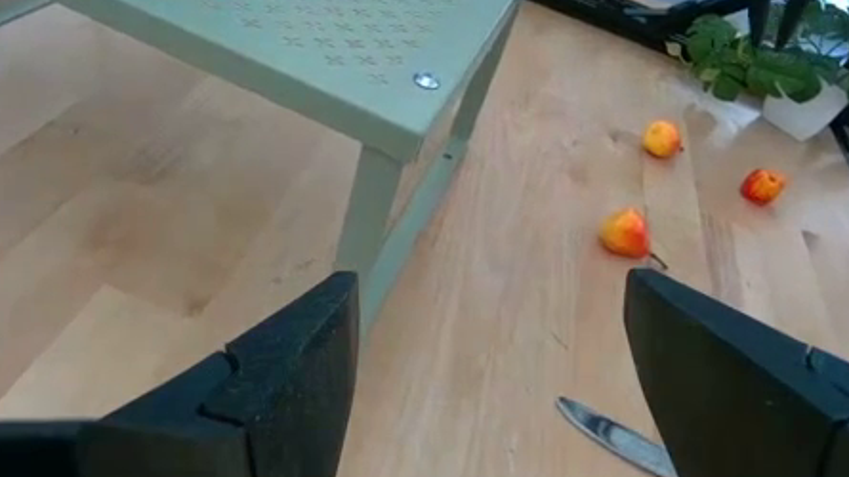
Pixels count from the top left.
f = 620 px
Before grasping, the arm should get the small orange fruit at [624, 228] into the image centre. Should the camera yaw left or right?
(1) right
(2) left
Answer: 1
Which gripper side, left or right, should face the small orange fruit at [624, 228] for a sideways push, as the camera sees it?
(1) left
(2) right
Answer: 2
